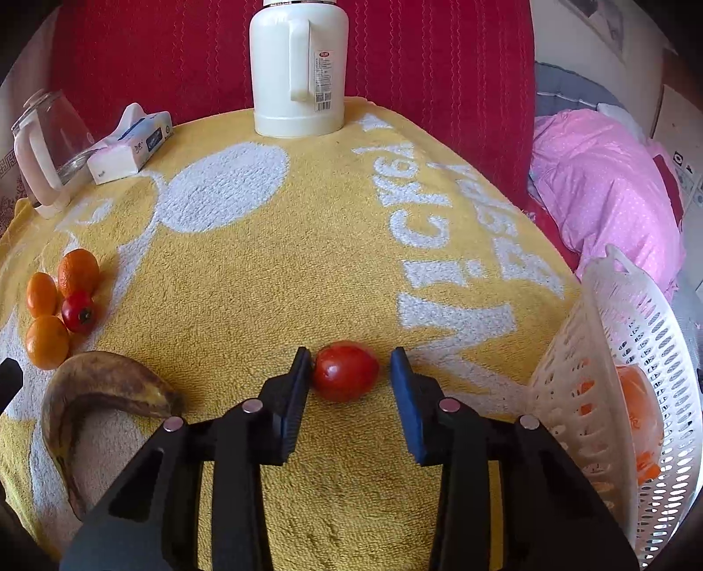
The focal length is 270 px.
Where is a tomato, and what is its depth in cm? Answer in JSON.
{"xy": [346, 371], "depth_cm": 10.4}
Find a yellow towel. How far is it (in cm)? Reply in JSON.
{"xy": [246, 281], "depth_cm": 15.3}
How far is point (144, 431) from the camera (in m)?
0.092
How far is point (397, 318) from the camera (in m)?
0.143
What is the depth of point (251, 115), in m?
0.333
